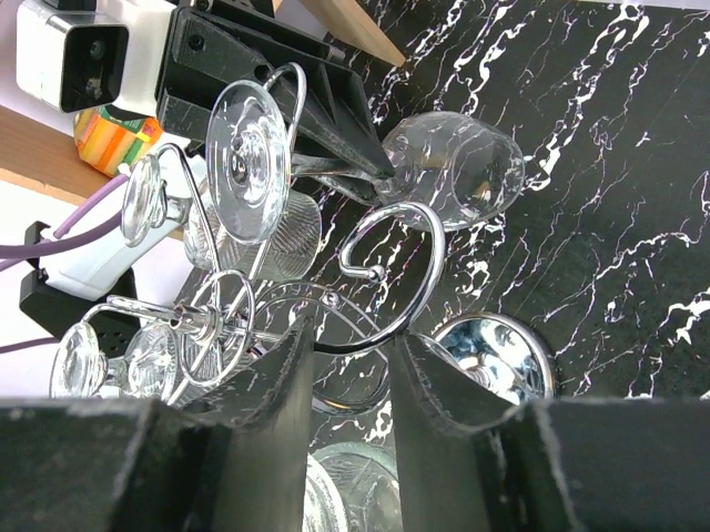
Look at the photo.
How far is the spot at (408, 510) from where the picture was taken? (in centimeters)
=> The spot at (408, 510) sits about 9.6 centimeters away.
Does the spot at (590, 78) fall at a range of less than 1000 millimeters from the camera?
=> yes
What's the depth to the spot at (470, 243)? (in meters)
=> Looks like 0.497 meters.
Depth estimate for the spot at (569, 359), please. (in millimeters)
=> That's 400 millimeters.
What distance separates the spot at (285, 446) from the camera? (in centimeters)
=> Estimated at 7.9 centimeters.
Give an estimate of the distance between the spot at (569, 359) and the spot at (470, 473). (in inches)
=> Straight line: 15.6 inches.
